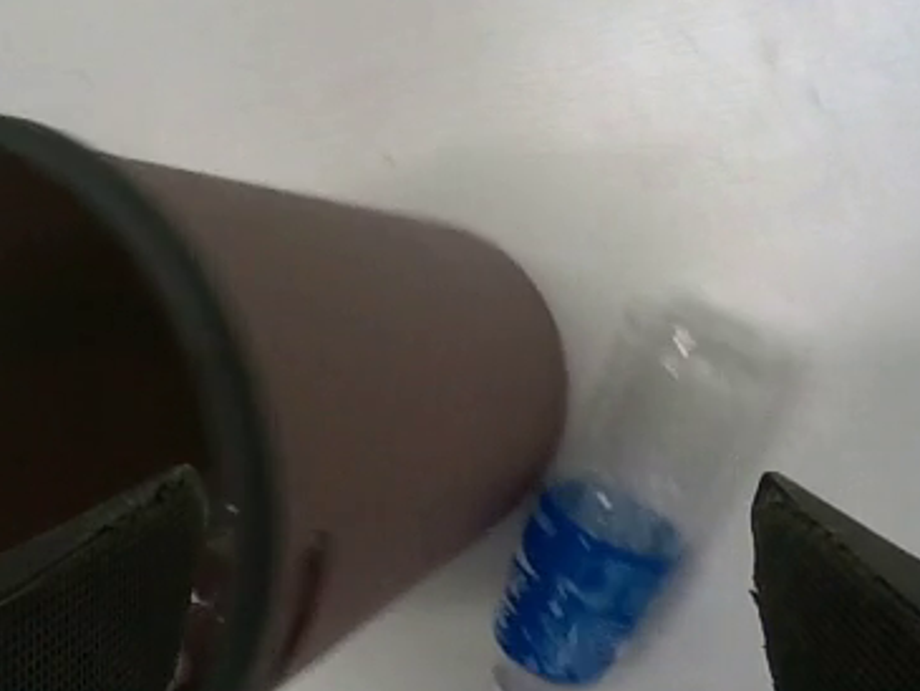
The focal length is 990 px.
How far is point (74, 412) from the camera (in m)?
0.39
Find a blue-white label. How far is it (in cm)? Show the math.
Pixel: (580, 591)
Edge pixels: (532, 669), (625, 502)
Span in the image = sqrt((625 - 532)^2 + (669 - 502)^2) = 191 px
Real span: about 8.3 cm
Depth = focal length * real span / span in the image = 990 * 8.3 / 191 = 43.0 cm
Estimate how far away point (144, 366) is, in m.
0.40
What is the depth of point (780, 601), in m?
0.13
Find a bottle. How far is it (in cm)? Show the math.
Pixel: (681, 407)
Edge pixels: (546, 486), (687, 558)
Span in the image = sqrt((687 - 546)^2 + (558 - 486)^2) = 158 px
Real span: about 7.0 cm
Depth = focal length * real span / span in the image = 990 * 7.0 / 158 = 43.9 cm
